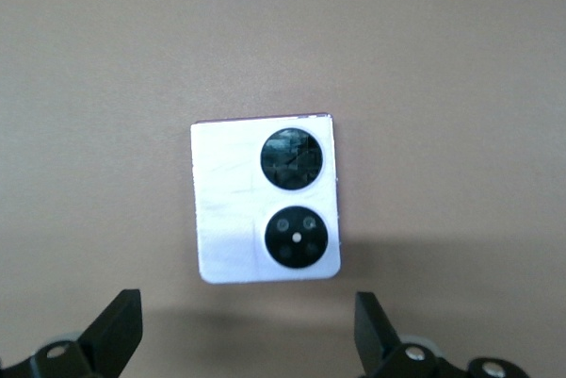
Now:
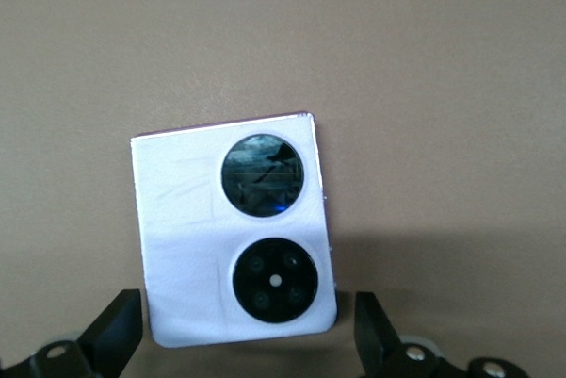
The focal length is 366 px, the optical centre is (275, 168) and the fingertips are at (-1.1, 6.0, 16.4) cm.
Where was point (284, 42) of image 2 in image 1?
[310, 53]
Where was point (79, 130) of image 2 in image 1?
[145, 115]
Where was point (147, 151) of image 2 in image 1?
[204, 135]
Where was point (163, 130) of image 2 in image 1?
[216, 120]
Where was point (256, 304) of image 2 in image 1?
[281, 254]
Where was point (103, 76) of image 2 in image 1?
[166, 73]
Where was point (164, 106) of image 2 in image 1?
[214, 101]
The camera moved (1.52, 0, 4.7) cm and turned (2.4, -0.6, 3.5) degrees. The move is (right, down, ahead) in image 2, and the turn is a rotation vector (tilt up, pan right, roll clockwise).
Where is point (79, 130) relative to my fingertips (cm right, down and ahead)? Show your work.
Same point in image 1: (145, 115)
Lens distortion: small
With the camera's turn undone = (145, 115) rotated by (-2.4, 0.6, -3.5) degrees = (147, 139)
Shift in x = 147 - 79 = 68 px
Pixels from centre = 147 - 275 = -128 px
Depth = (focal length × move right - pixels from centre × move ahead) / shift = (366 × 1.52 - (-128) × 4.7) / 68 = (556.32 - (-601.6)) / 68 = 1157.92 / 68 = 17.0 cm
Right of the camera = (x - centre x) × depth / focal length = (79 - 275) × 17.0 / 366 = -9.1 cm
Down from the camera = (y - centre y) × depth / focal length = (130 - 168) × 17.0 / 366 = -1.8 cm
Offset = (right, down, depth) - fingertips = (-9.1, -1.8, 17.0) - (-1.1, 6.0, 16.4) = (-8.0, -7.8, 0.6) cm
Between the fingers? no
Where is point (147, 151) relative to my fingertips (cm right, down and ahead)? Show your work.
Same point in image 1: (204, 135)
Lens distortion: small
With the camera's turn undone = (204, 135) rotated by (-2.4, 0.6, -3.5) degrees = (207, 155)
Shift in x = 207 - 147 = 60 px
Pixels from centre = 207 - 275 = -68 px
Depth = (focal length × move right - pixels from centre × move ahead) / shift = (366 × 1.52 - (-68) × 4.7) / 60 = (556.32 - (-319.6)) / 60 = 875.92 / 60 = 14.6 cm
Right of the camera = (x - centre x) × depth / focal length = (147 - 275) × 14.6 / 366 = -5.1 cm
Down from the camera = (y - centre y) × depth / focal length = (151 - 168) × 14.6 / 366 = -0.7 cm
Offset = (right, down, depth) - fingertips = (-5.1, -0.7, 14.6) - (-1.1, 6.0, 16.4) = (-4.0, -6.7, -1.8) cm
Between the fingers? no
